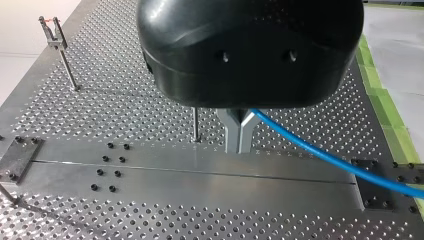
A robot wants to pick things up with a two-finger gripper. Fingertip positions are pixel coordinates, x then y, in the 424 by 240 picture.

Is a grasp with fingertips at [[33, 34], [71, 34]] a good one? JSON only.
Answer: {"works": true}

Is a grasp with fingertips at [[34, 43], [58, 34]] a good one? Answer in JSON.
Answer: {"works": false, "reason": "finger_hits_object"}

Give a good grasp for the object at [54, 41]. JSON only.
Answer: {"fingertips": [[43, 37], [62, 27]]}

